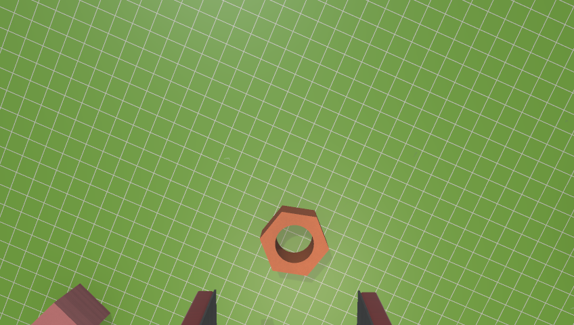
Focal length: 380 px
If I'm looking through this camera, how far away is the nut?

24.8 cm

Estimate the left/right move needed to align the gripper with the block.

left 13.6 cm

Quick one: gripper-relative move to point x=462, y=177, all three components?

right 11.8 cm / up 4.1 cm / forward 9.8 cm

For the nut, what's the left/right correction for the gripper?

right 0.2 cm

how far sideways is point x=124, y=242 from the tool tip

left 11.2 cm

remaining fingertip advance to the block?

7.5 cm

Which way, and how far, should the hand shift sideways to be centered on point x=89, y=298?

left 13.6 cm

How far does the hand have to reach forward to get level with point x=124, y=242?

9.8 cm

